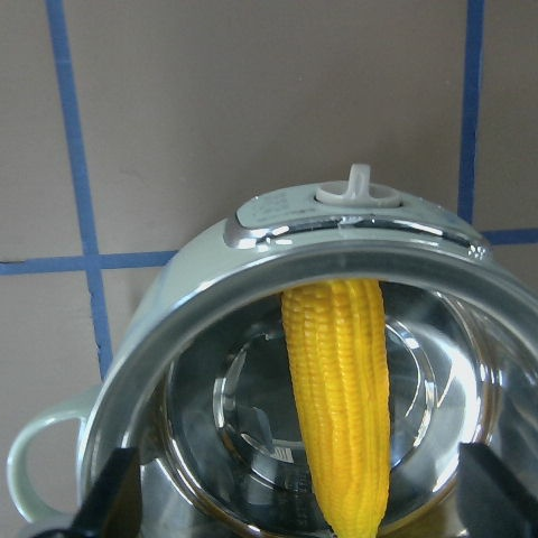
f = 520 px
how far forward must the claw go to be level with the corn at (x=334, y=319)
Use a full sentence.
To be level with the corn at (x=334, y=319), the gripper must still advance 7.6 centimetres.
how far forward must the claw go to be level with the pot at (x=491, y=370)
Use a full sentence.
To be level with the pot at (x=491, y=370), the gripper must still advance 10.1 centimetres.
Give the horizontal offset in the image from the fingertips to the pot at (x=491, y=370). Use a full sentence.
Centering the tool tip on the pot at (x=491, y=370) calls for a sideways translation of 10.7 centimetres to the right.
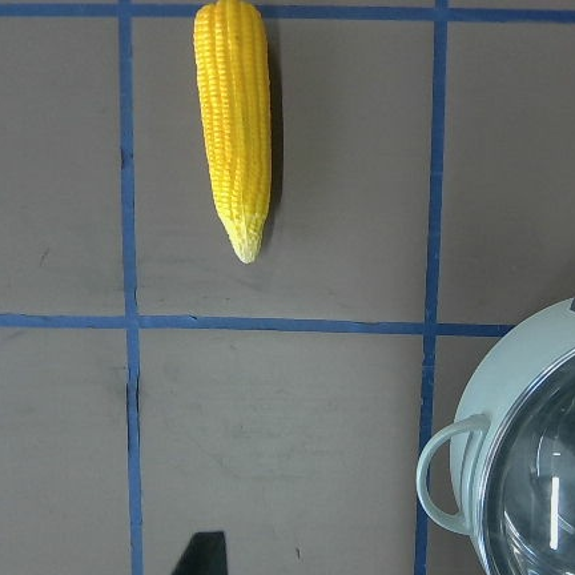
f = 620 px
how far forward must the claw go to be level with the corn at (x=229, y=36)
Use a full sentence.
To be level with the corn at (x=229, y=36), the gripper must still advance 28.9 centimetres.
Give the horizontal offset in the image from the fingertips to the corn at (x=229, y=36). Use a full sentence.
Centering the tool tip on the corn at (x=229, y=36) calls for a sideways translation of 10.4 centimetres to the left.
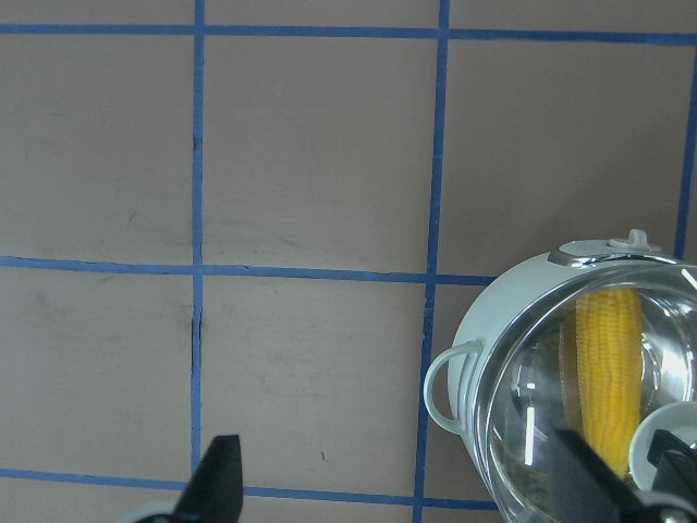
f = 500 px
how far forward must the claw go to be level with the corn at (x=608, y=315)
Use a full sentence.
To be level with the corn at (x=608, y=315), the gripper must still advance 25.1 centimetres.
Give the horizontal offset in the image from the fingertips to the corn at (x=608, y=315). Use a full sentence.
Centering the tool tip on the corn at (x=608, y=315) calls for a sideways translation of 19.7 centimetres to the right.
